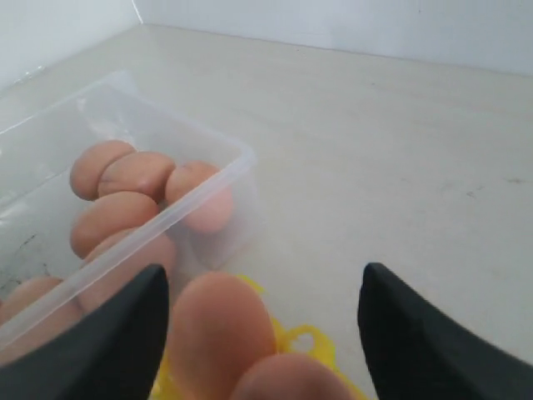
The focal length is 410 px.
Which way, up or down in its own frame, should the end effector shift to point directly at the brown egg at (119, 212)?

down

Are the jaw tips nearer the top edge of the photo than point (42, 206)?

no

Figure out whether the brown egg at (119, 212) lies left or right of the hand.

left

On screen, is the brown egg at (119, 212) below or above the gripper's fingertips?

above

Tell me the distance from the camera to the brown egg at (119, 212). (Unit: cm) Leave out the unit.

25.7

